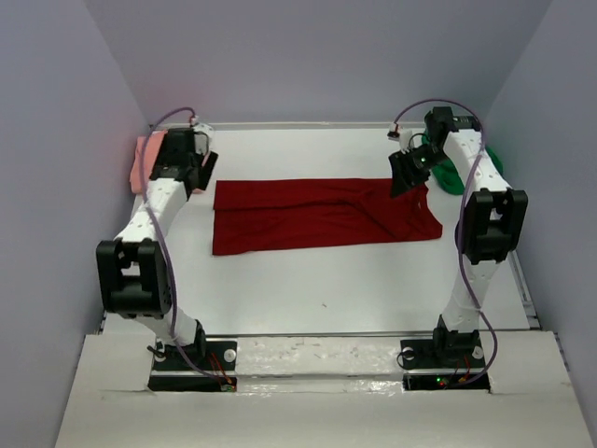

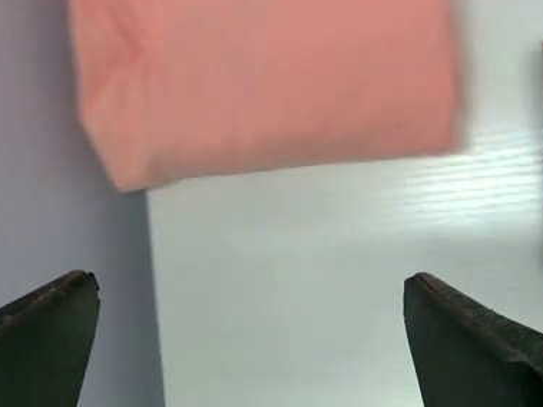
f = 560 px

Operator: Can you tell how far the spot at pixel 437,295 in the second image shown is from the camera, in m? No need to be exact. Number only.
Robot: 0.12
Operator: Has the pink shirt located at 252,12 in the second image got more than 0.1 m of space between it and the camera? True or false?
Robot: true
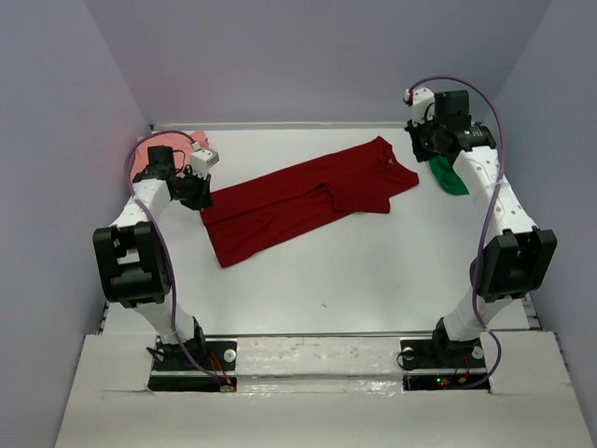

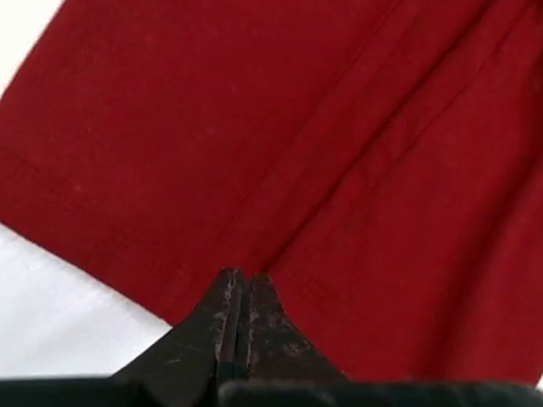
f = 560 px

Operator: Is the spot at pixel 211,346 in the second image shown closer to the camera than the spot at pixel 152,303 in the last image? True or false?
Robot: false
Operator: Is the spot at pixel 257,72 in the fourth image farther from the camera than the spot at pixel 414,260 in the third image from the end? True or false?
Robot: false
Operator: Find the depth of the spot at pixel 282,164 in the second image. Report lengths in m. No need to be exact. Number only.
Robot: 0.30
